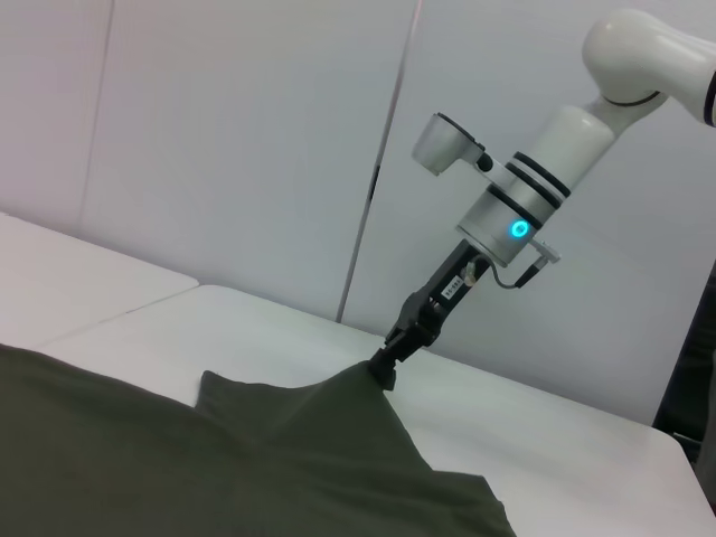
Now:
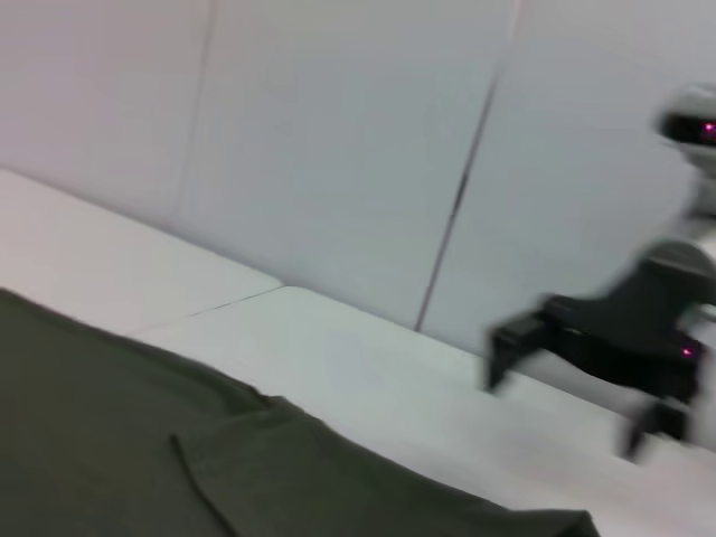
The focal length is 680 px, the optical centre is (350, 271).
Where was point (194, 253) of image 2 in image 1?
[103, 256]
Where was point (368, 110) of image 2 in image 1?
[275, 101]
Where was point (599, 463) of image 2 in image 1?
[515, 438]
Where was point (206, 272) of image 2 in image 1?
[116, 275]
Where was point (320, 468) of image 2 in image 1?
[236, 469]
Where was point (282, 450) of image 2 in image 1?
[196, 455]
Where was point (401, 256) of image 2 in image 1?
[318, 248]
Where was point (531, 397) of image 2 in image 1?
[451, 379]
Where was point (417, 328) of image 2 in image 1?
[339, 318]
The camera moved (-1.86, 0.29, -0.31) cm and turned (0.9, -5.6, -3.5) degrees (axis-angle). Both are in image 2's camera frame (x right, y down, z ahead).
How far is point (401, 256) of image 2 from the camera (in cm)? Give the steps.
Match in image 1: (318, 248)
Lens distortion: small
Corrected for the turn = (318, 248) rotated by (-0.9, 5.6, 3.5) degrees = (386, 259)
Disparity in x = 386 - 401 = -15 px
Pixels from centre = 386 - 350 = 36 px
Depth = (focal length * move right - pixels from centre * move ahead) / disparity = (680 * (-1.86) - 36 * (-0.31)) / (-15) = (-1264.8 - (-11.16)) / (-15) = -1253.64 / (-15) = 83.6 cm
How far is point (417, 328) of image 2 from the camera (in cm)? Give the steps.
Match in image 1: (339, 318)
Lens distortion: small
Corrected for the turn = (339, 318) rotated by (-0.9, 5.6, 3.5) degrees = (402, 330)
Disparity in x = 402 - 417 = -15 px
Pixels from centre = 402 - 350 = 52 px
Depth = (focal length * move right - pixels from centre * move ahead) / disparity = (680 * (-1.86) - 52 * (-0.31)) / (-15) = (-1264.8 - (-16.12)) / (-15) = -1248.68 / (-15) = 83.2 cm
